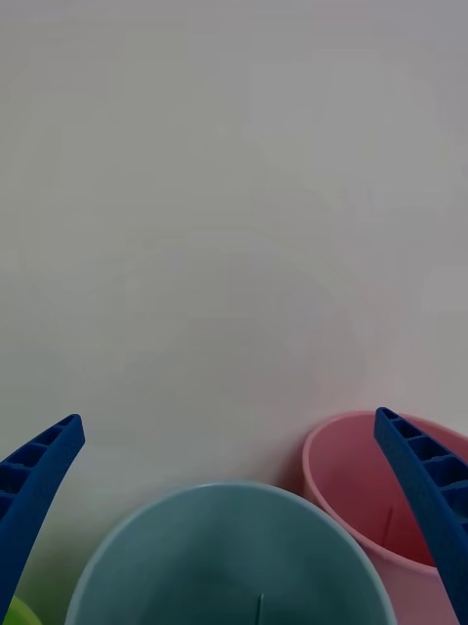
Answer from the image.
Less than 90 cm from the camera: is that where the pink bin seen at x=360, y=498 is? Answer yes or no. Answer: Yes.
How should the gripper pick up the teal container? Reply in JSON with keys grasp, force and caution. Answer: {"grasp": "pinch the rim wall with one finger inside and one outside", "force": "light to moderate", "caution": "avoid bumping the neighbouring container"}
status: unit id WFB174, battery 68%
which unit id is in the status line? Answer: WFB174
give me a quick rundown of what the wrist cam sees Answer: Open round containers sit along the bottom of the view on a plain pale surface: a teal one in the middle, a pink one to the right, and a bit of something lime green at the lower left corner. Blue ribbed gripper fingers show at both sides. The rest of the surface looks empty.
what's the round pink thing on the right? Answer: an open plastic bin or cup
